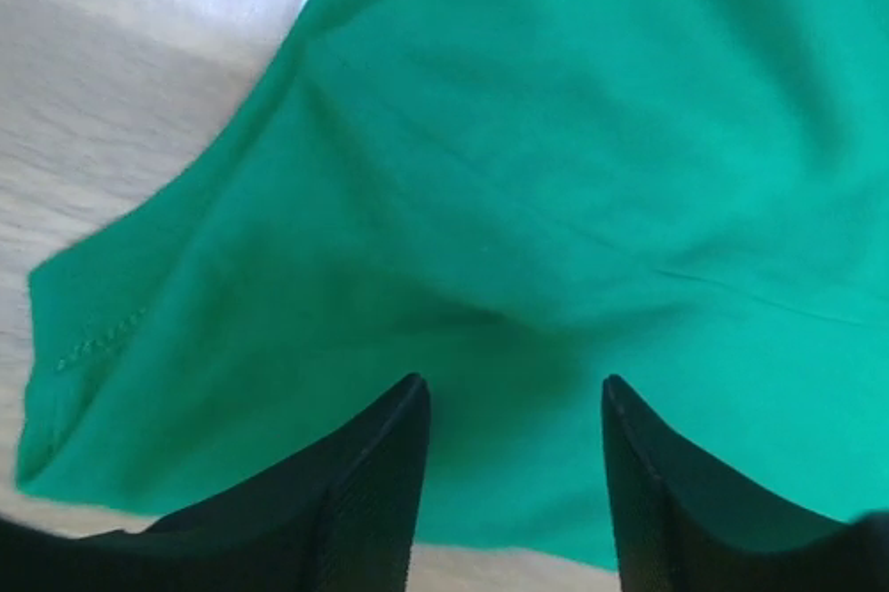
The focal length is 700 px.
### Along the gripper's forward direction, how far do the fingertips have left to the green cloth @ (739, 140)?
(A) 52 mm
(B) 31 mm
A

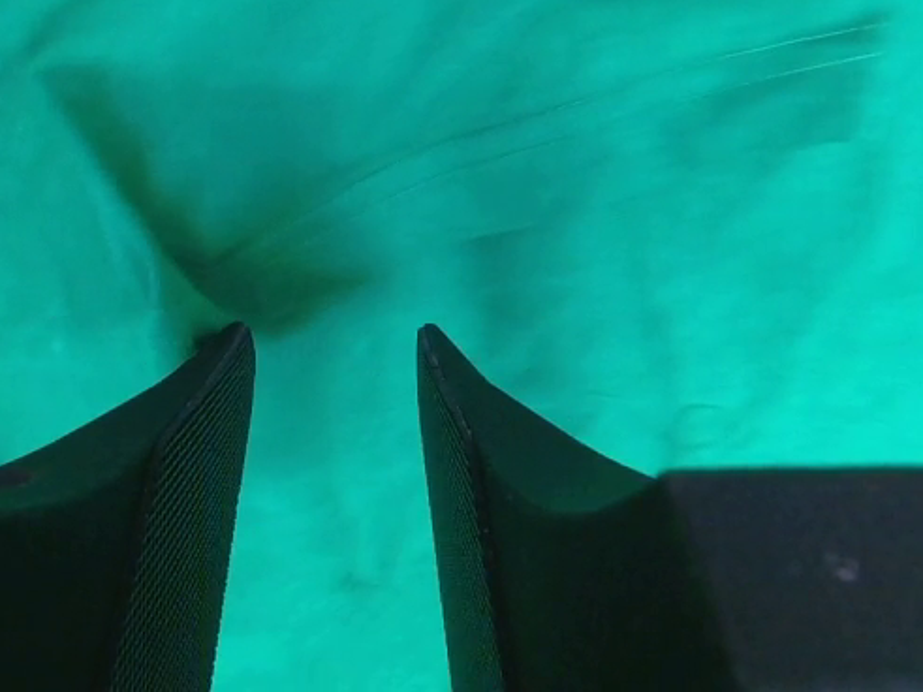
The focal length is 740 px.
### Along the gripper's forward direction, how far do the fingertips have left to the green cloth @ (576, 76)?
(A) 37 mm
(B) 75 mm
A

